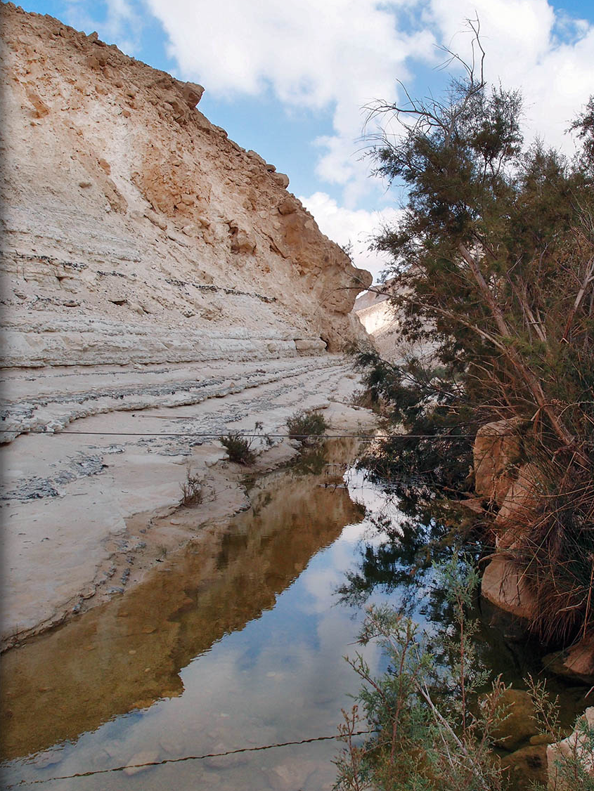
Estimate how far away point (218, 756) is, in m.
3.033
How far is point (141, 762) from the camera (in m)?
3.010
